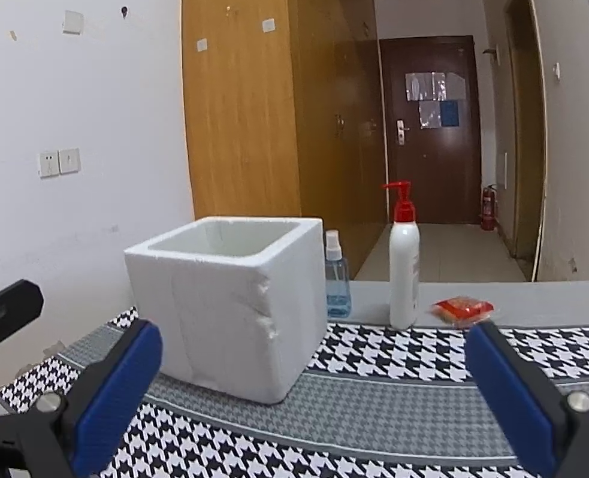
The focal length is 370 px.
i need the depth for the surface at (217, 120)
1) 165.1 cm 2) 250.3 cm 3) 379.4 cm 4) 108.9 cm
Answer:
1
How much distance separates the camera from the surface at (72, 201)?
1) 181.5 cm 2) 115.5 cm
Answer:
2
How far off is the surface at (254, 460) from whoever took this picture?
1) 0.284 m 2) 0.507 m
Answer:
1
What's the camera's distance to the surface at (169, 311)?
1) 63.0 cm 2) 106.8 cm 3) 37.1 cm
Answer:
3
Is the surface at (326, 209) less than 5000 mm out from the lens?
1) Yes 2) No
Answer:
1
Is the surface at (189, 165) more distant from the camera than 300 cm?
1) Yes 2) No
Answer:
2
